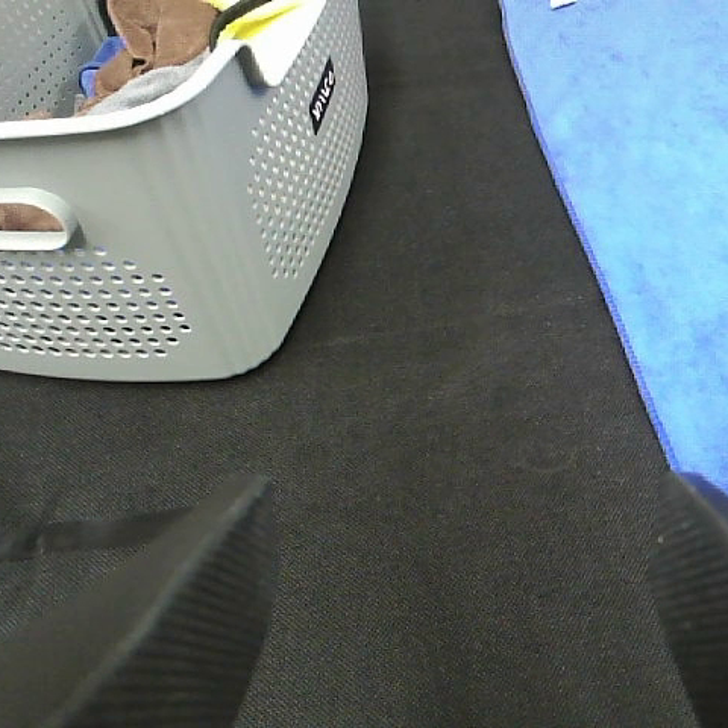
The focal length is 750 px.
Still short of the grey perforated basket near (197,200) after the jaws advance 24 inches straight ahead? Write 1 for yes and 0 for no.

0

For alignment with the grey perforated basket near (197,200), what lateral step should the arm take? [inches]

Looks like 4.9 inches to the left.

